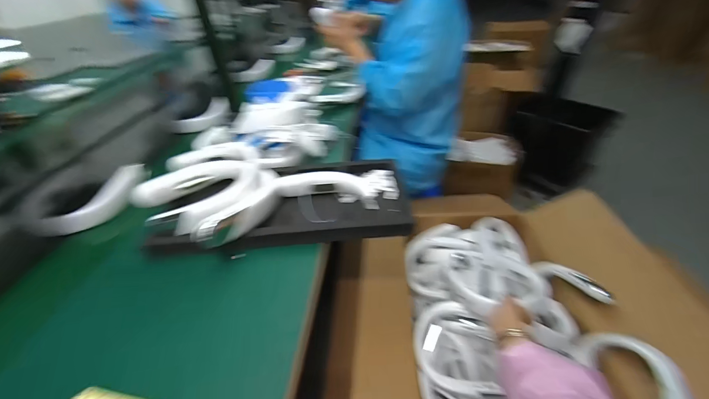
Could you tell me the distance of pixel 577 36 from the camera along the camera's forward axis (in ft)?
4.372

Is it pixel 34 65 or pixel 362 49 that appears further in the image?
pixel 34 65

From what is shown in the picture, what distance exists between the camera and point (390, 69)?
37.14 inches

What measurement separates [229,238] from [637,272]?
99.2 centimetres

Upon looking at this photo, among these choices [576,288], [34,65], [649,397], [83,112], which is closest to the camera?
[649,397]

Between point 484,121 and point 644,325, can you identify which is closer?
point 644,325

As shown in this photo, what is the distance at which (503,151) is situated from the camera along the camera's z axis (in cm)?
163.8

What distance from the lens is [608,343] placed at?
0.635 m

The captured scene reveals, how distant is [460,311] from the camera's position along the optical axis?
2.244ft

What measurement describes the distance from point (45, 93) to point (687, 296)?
233.6 centimetres

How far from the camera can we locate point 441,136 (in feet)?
3.520

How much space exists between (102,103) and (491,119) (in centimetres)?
209.8

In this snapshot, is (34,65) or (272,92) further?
(34,65)

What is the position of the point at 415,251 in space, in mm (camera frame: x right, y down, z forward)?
(200, 170, 1005)

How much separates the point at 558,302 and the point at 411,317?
40.4 cm

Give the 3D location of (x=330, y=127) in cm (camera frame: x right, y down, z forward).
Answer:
(-6.4, -19.3, 81.6)

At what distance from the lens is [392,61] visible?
0.934 metres

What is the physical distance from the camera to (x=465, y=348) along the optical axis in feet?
2.327

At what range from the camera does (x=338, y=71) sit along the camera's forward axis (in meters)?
1.413

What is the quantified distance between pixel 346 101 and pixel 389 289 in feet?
2.141

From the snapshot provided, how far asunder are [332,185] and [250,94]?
63.1 cm

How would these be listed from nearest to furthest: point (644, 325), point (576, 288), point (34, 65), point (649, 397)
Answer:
point (649, 397) < point (576, 288) < point (644, 325) < point (34, 65)

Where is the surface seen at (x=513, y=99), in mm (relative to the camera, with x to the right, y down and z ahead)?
(886, -558, 1702)
